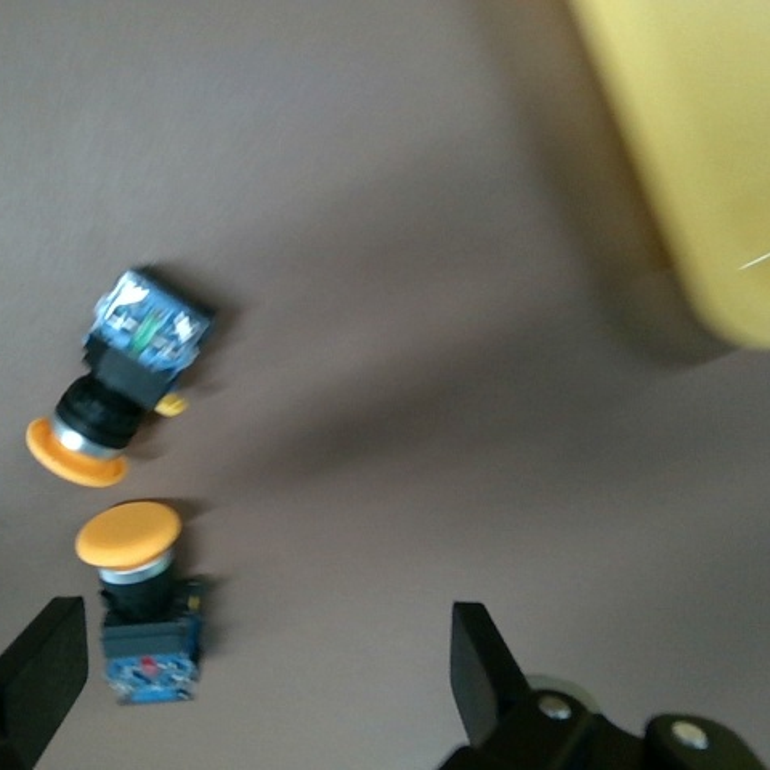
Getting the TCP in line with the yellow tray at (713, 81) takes 15.0 centimeters right and 16.0 centimeters up.
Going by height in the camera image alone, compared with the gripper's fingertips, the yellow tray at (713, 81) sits higher.
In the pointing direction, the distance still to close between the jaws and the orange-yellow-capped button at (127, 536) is 7.7 centimeters.
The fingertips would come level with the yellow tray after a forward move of 6.8 centimeters.
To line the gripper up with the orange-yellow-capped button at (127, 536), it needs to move 6.1 centimeters left.
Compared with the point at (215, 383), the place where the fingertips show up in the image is lower.
